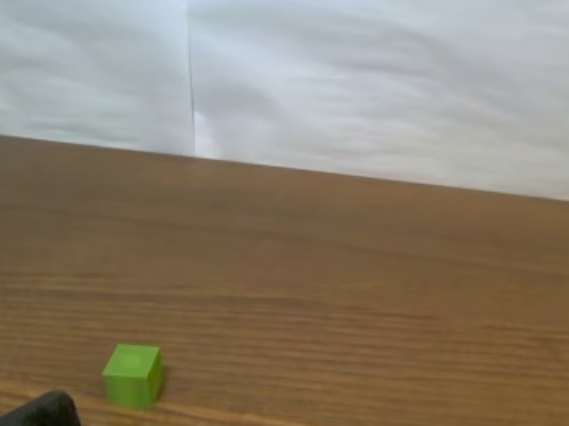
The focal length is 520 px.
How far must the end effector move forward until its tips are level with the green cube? 164 millimetres
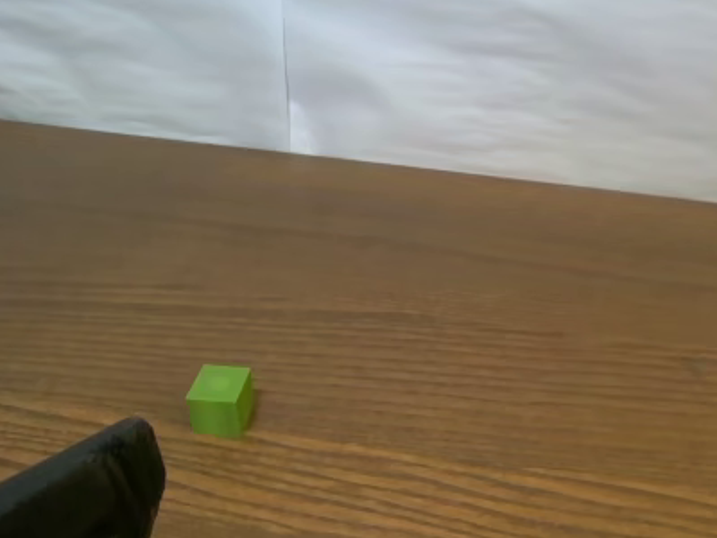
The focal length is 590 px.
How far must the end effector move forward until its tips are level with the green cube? 164 millimetres
